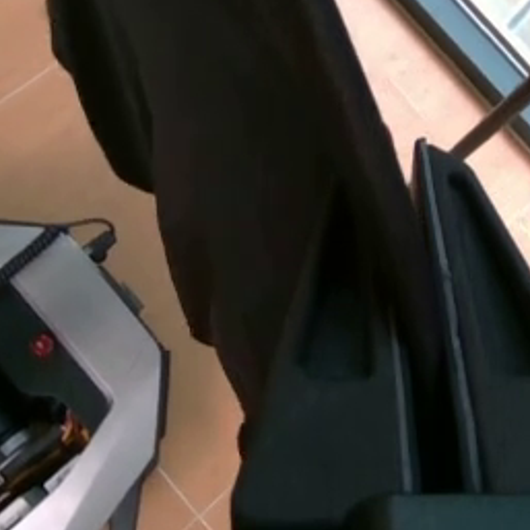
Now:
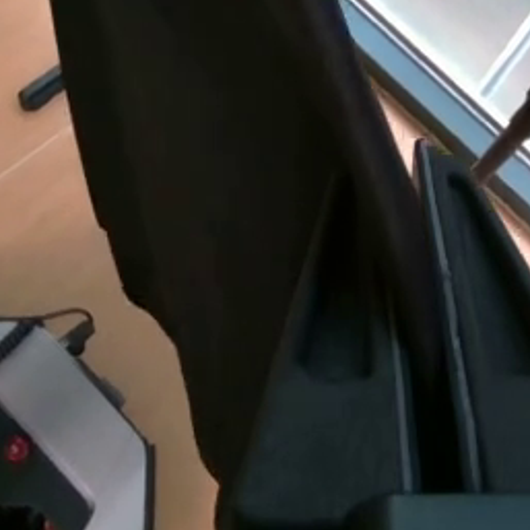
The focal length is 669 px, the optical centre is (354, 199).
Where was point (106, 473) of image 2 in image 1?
[123, 372]
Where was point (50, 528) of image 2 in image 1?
[71, 417]
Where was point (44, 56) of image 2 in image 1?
out of view
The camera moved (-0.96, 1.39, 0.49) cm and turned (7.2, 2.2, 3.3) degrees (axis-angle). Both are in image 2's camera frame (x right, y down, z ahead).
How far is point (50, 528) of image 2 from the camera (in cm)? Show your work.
Match in image 1: (71, 417)
Lens distortion: too large to triangulate
Depth by eye ≈ 89.6 cm
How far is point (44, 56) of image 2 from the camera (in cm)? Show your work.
Match in image 1: out of view, so can't triangulate
Depth by eye ≈ 120.1 cm
